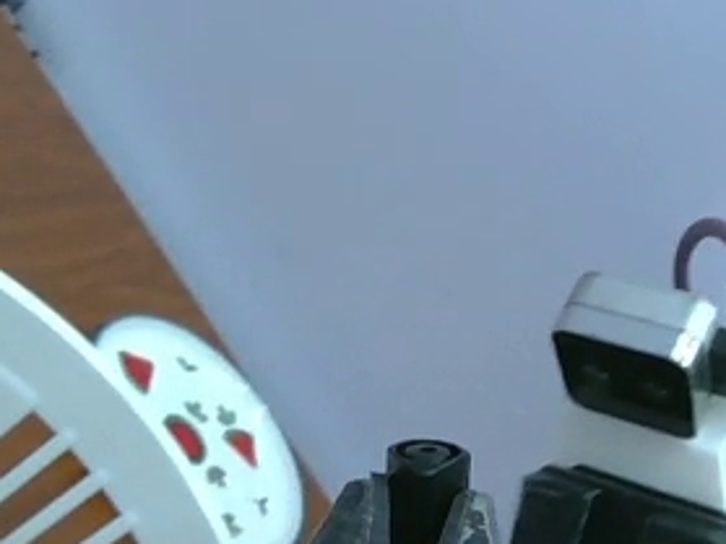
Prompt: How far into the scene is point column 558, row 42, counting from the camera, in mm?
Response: 839 millimetres, roughly.

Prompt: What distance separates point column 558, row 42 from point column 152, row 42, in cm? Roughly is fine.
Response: Somewhere around 38 centimetres.

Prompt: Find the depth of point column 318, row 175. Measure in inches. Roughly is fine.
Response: Estimated at 36 inches.

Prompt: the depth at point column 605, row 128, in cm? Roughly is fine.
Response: Roughly 83 centimetres.

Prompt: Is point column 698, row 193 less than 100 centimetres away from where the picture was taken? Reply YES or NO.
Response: YES

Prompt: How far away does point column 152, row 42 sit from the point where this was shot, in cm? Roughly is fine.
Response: Roughly 97 centimetres from the viewpoint.

